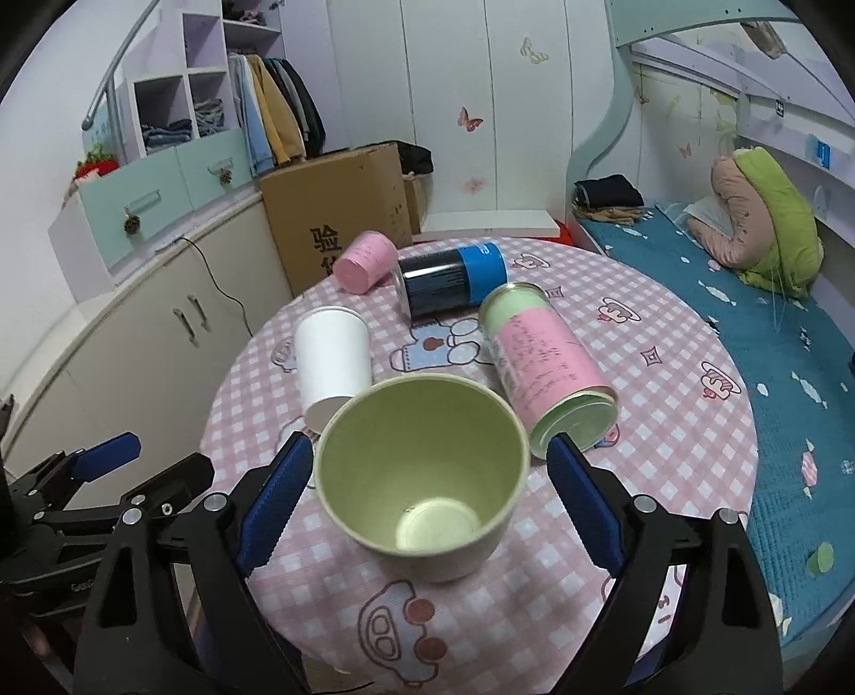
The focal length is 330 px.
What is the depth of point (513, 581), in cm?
15.1
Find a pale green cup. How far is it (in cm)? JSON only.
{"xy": [422, 462], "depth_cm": 16.5}
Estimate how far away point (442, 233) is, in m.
1.43
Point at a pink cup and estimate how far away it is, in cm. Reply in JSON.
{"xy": [372, 254], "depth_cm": 40.7}
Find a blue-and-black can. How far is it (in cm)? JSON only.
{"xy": [432, 283], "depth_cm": 32.3}
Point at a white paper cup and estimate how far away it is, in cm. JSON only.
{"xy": [331, 336], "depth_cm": 25.1}
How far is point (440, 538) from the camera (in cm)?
16.3
